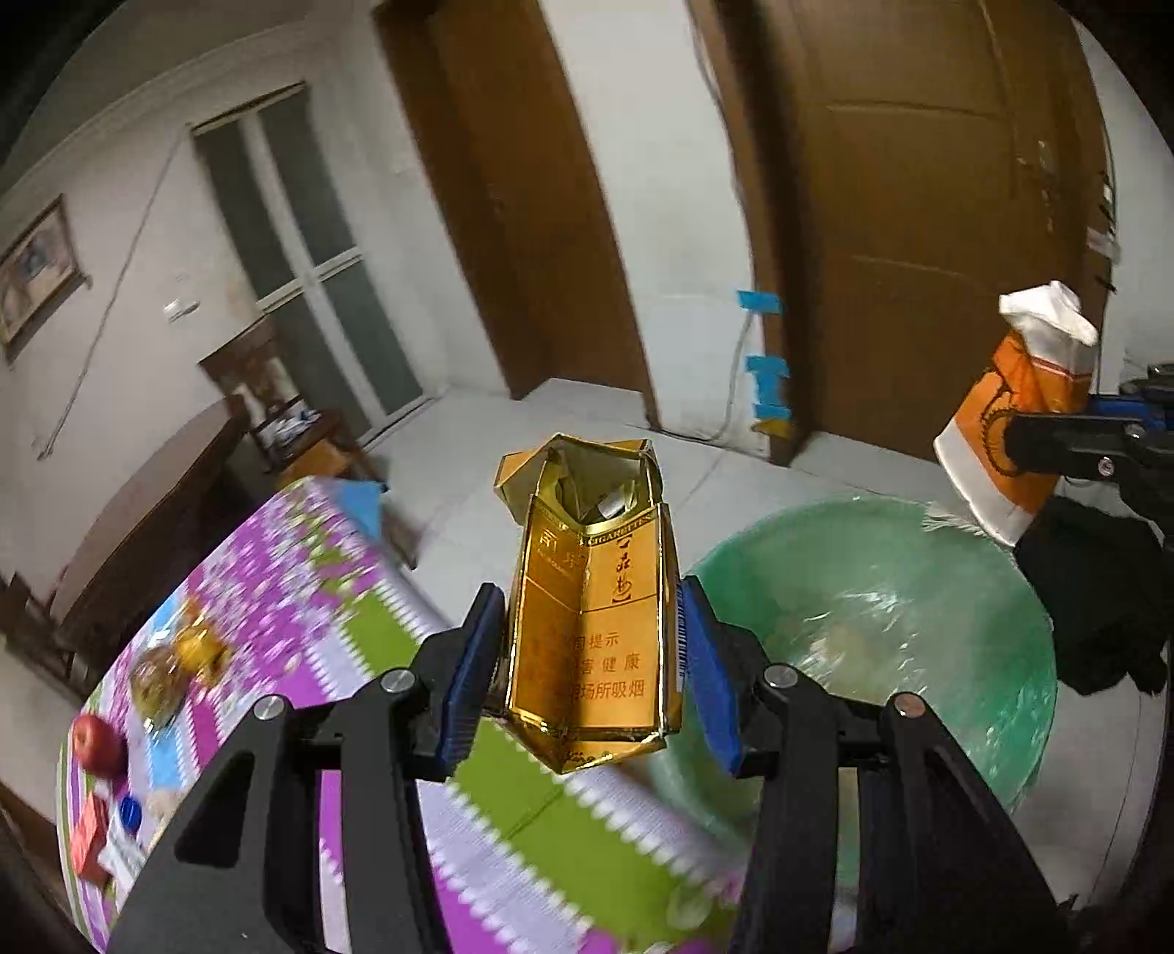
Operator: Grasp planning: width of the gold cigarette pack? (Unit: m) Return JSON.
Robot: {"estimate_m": 0.041}
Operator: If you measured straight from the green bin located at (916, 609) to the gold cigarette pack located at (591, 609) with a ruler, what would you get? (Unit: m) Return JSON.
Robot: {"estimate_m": 0.298}
